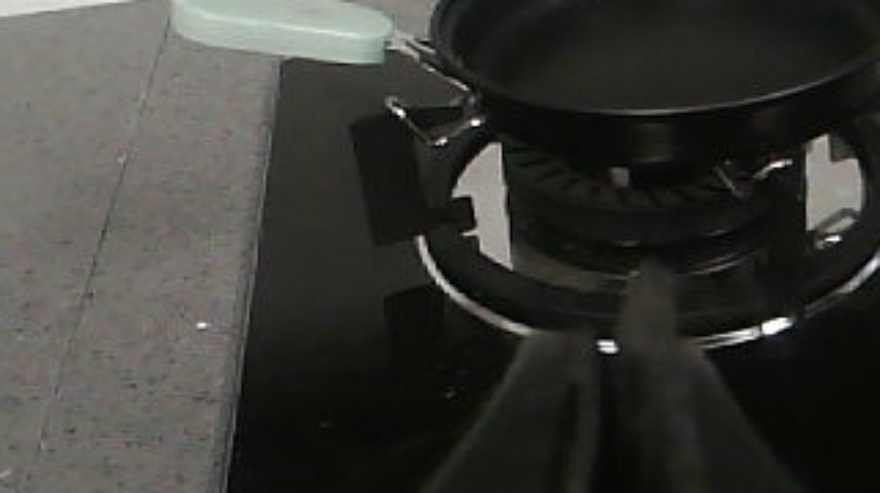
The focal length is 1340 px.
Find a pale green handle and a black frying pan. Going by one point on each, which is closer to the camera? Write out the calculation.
Pale green handle: pixel (278, 23), depth ≈ 40.2 cm
Black frying pan: pixel (716, 34), depth ≈ 49.1 cm
Depths: 40.2 < 49.1
Answer: pale green handle
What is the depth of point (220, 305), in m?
0.473
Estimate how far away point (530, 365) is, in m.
0.110
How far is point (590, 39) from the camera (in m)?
0.494
